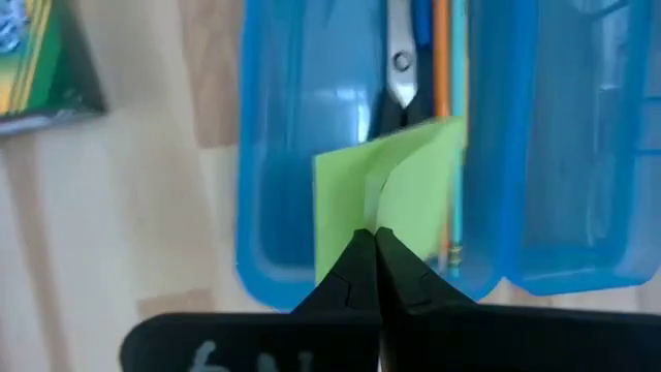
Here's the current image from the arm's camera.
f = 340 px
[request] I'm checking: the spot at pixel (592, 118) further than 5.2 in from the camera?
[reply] yes
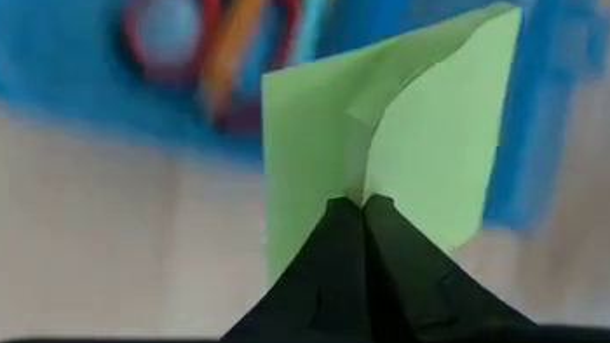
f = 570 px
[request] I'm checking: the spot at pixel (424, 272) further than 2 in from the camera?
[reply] yes
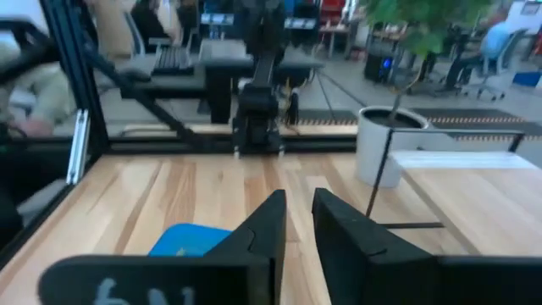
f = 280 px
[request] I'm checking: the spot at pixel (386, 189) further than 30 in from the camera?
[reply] no
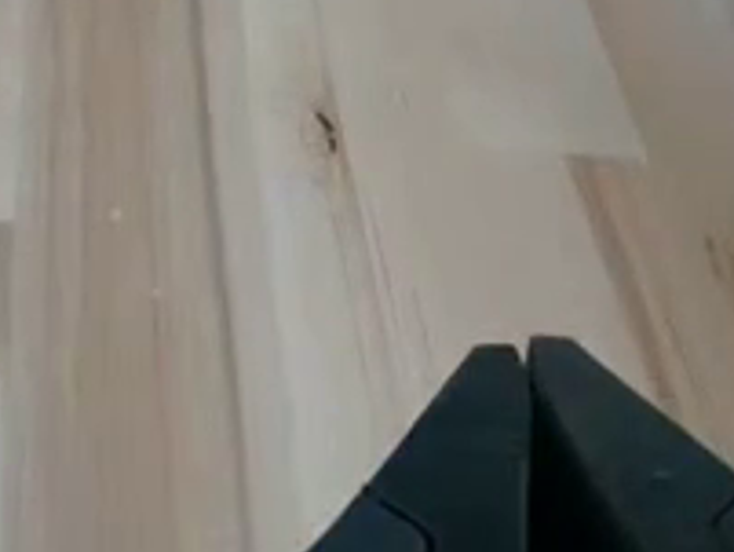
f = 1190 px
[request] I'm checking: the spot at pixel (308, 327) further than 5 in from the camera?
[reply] yes
